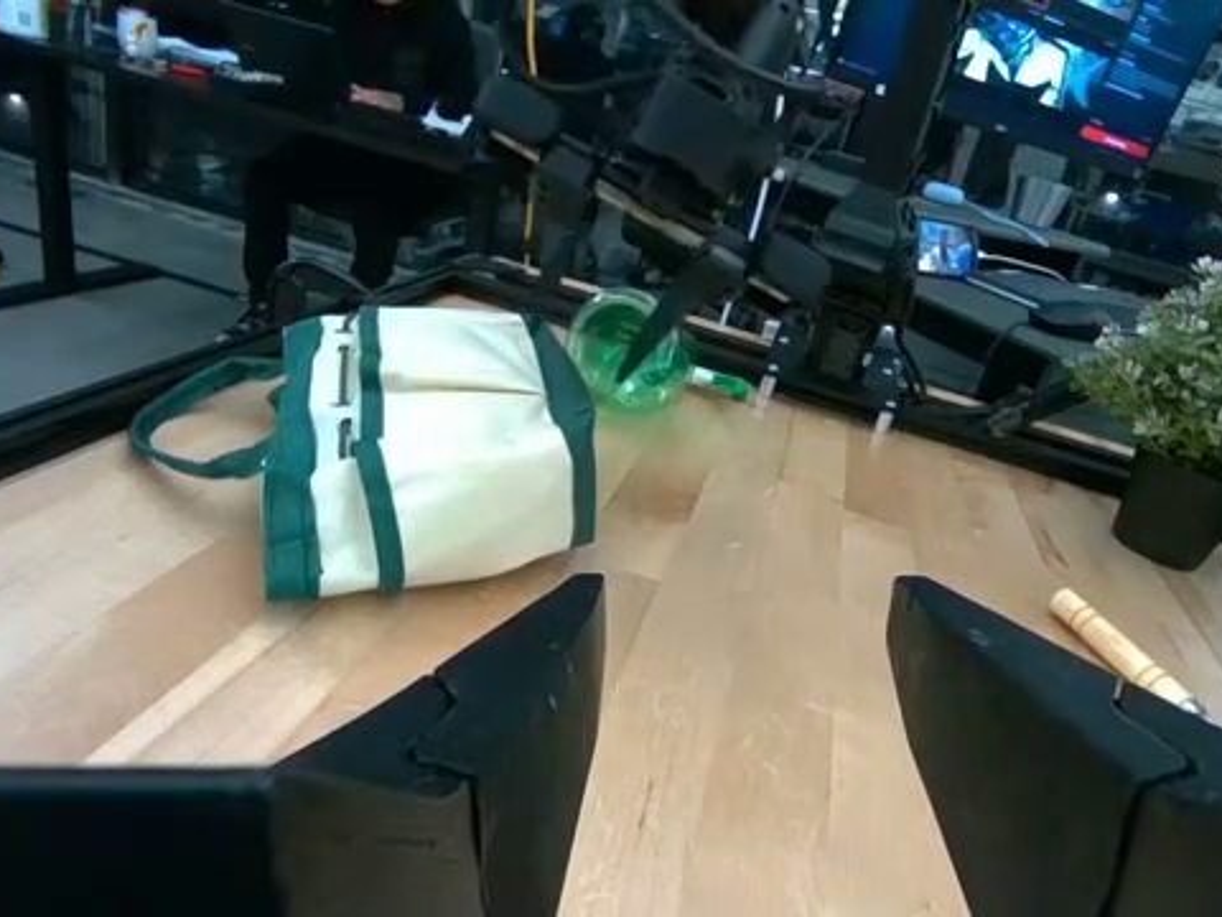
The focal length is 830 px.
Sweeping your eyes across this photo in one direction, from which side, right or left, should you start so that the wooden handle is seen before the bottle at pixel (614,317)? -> right
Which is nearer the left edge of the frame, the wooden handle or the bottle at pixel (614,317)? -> the bottle
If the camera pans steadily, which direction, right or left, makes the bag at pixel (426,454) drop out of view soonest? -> right
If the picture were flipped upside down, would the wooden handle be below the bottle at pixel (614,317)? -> no
